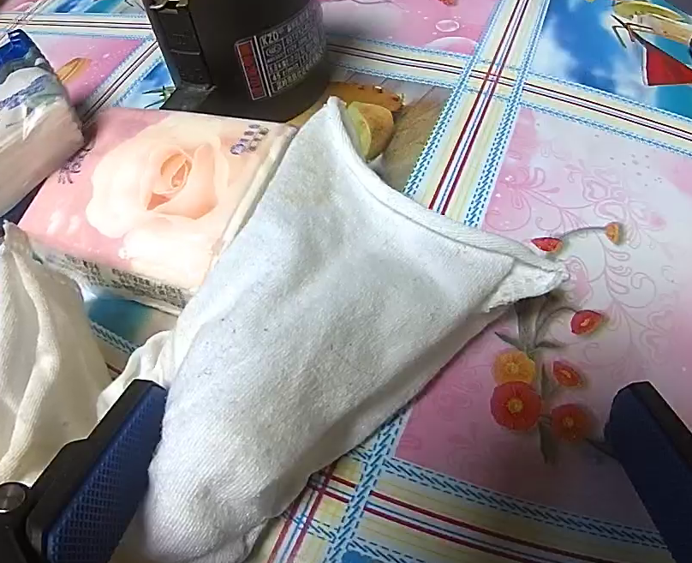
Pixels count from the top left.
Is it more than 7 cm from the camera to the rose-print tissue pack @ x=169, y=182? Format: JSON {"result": true}
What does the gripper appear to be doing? It seems to be handling a piece of white cloth on a table.
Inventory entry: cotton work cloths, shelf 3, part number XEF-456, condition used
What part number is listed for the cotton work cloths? XEF-456
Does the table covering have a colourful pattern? Yes, it does.
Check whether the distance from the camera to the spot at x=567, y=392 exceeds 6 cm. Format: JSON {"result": true}
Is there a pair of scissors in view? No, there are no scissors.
